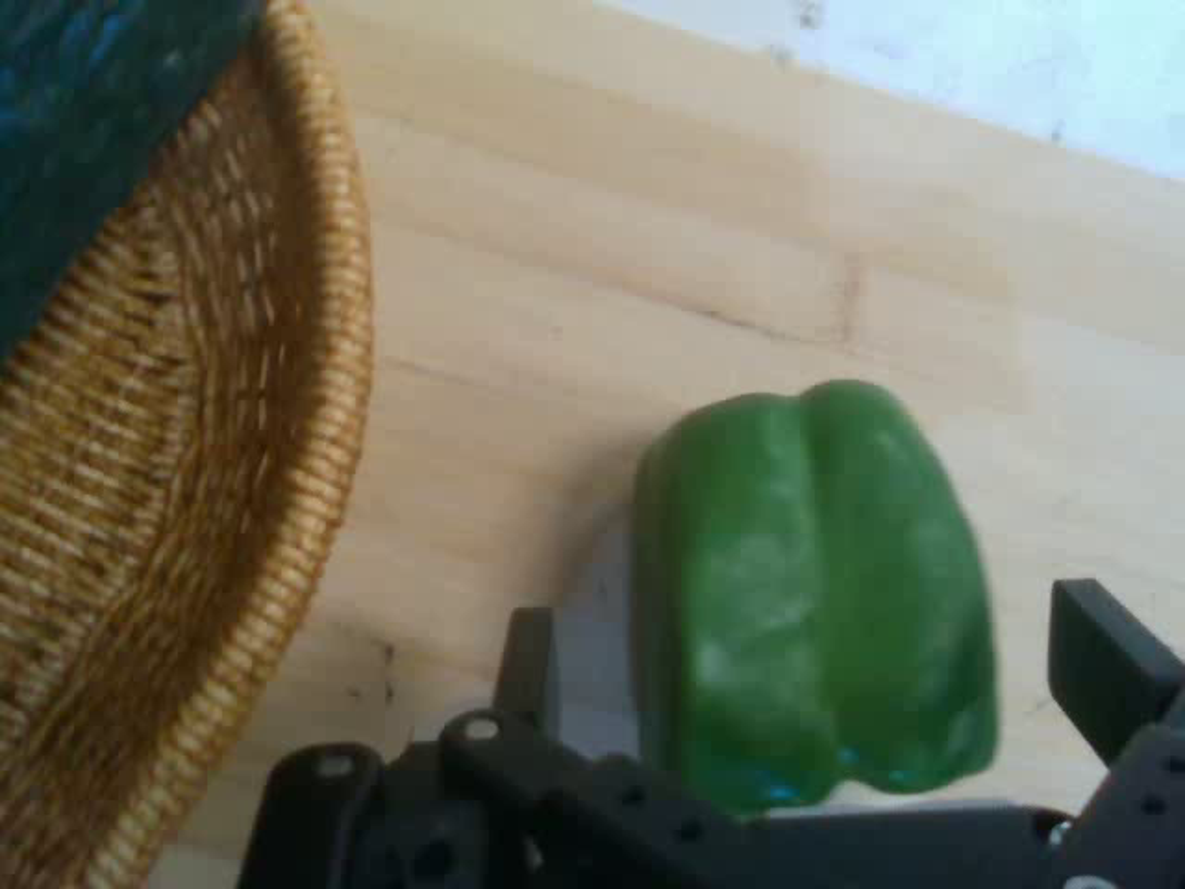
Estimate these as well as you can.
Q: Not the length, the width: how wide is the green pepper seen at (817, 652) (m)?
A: It measures about 0.062 meters.
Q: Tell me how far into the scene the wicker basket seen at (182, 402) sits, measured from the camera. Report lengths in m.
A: 0.241 meters from the camera.
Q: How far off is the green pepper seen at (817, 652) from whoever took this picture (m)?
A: 0.191 meters or so.
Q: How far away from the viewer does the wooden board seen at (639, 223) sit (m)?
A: About 0.268 meters from the camera.
